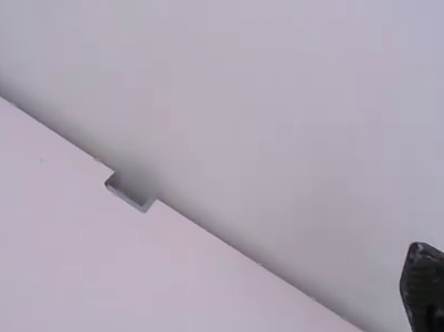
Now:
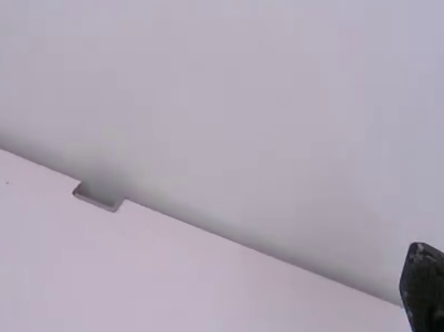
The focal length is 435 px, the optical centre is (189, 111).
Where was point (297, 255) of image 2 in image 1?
[320, 291]
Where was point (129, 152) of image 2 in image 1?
[169, 155]
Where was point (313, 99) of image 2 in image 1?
[377, 149]
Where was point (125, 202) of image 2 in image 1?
[156, 202]
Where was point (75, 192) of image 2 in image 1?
[108, 183]
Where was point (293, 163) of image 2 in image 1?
[338, 206]
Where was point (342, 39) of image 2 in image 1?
[427, 96]
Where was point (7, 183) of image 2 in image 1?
[42, 163]
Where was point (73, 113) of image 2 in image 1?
[119, 103]
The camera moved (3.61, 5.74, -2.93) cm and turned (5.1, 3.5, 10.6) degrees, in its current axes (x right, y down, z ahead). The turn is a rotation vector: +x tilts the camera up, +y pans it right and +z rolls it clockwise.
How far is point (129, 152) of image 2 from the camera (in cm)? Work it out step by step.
In image 1: (169, 155)
Lens distortion: small
With the camera's turn undone = (169, 155) rotated by (-5.1, -3.5, -10.6) degrees = (154, 200)
Parallax in y = 200 − 152 = 48 px
Pixels from centre = 200 − 111 = 89 px
Depth = (focal length × move down − pixels from centre × move ahead) ÷ parallax = (435 × 5.74 − 89 × (-2.93)) ÷ 48 = (2496.9 − (-260.77)) ÷ 48 = 2757.67 ÷ 48 = 57.5 cm
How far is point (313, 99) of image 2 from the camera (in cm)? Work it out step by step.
In image 1: (377, 149)
Lens distortion: small
With the camera's turn undone = (377, 149) rotated by (-5.1, -3.5, -10.6) degrees = (355, 154)
Parallax in y = 154 − 99 = 55 px
Pixels from centre = 154 − 111 = 43 px
Depth = (focal length × move down − pixels from centre × move ahead) ÷ parallax = (435 × 5.74 − 43 × (-2.93)) ÷ 55 = (2496.9 − (-125.99)) ÷ 55 = 2622.89 ÷ 55 = 47.7 cm
